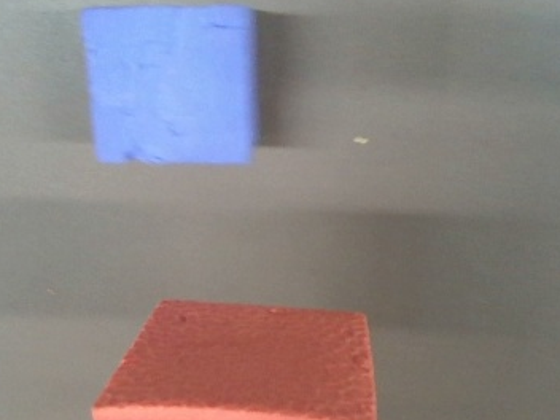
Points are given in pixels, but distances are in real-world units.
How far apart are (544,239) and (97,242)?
0.752 feet

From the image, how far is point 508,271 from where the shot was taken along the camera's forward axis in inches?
12.53

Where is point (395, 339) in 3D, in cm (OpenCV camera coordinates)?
(6.3, 7.1, 33.2)

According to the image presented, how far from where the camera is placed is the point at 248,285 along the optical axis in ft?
1.064

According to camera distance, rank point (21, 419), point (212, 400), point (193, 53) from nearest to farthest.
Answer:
point (212, 400) → point (193, 53) → point (21, 419)

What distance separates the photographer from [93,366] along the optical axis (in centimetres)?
34.1

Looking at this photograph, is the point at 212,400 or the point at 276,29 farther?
the point at 276,29

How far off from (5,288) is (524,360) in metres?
0.286

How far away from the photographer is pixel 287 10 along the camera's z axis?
0.283m

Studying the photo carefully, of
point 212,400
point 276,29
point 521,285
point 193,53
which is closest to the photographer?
point 212,400

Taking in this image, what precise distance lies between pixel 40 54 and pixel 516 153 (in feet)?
0.752

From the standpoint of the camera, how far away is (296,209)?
1.021ft

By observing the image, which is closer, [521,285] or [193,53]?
[193,53]

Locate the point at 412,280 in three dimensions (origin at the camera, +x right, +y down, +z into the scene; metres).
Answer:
(0.070, 0.037, 0.321)

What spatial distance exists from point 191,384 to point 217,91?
135 mm

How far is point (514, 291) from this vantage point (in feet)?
1.055

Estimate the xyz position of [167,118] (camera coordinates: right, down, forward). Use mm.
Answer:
(-43, -35, 242)

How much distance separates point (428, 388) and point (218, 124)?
0.198m

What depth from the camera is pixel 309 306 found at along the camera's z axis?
327 mm

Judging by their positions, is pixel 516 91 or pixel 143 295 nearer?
pixel 516 91

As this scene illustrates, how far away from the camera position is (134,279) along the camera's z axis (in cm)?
32.4

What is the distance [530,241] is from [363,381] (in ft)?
0.685

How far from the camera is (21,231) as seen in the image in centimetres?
31.8
